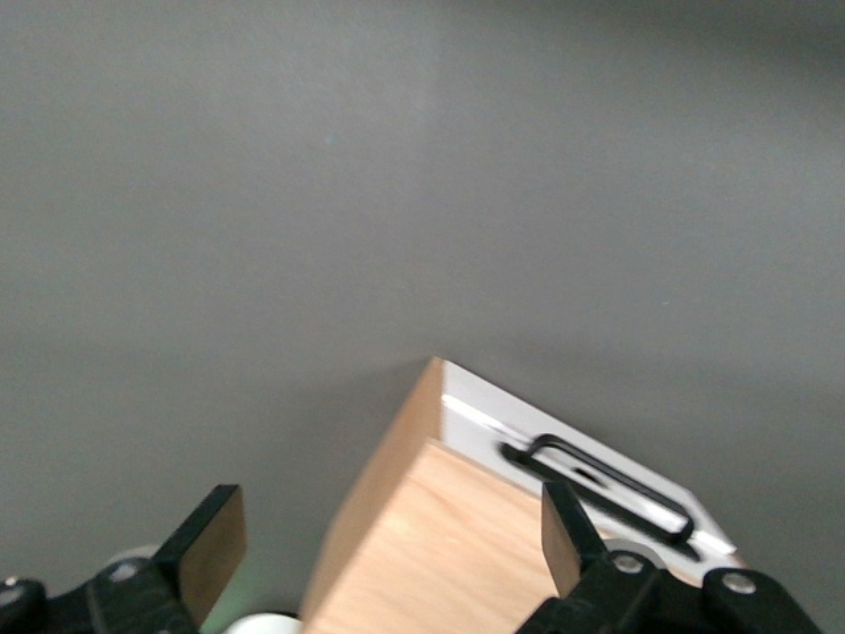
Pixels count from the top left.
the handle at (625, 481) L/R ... right
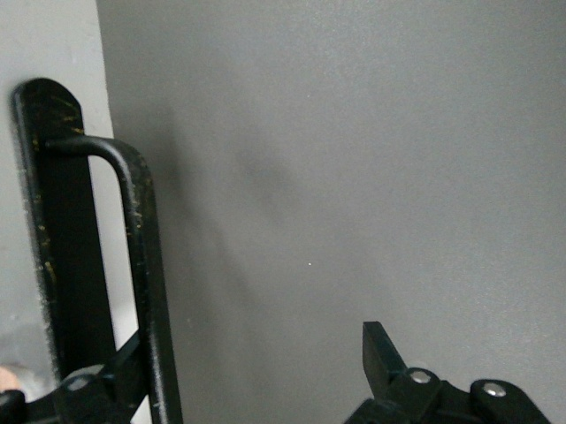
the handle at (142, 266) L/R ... left
